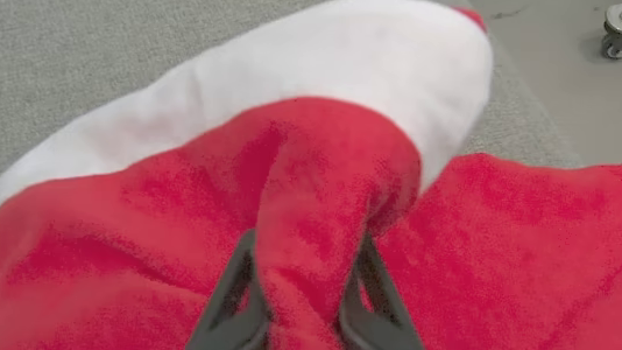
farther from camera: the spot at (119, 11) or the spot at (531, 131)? The spot at (119, 11)
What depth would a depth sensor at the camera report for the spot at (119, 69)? Around 25.7 centimeters
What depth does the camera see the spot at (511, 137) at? Around 23.2 centimeters
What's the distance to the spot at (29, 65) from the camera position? Around 25.4 centimeters
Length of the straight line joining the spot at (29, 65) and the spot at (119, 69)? Around 3.9 centimeters
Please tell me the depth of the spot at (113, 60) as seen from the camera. Around 26.0 centimeters
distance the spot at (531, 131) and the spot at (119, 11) Around 19.8 centimeters
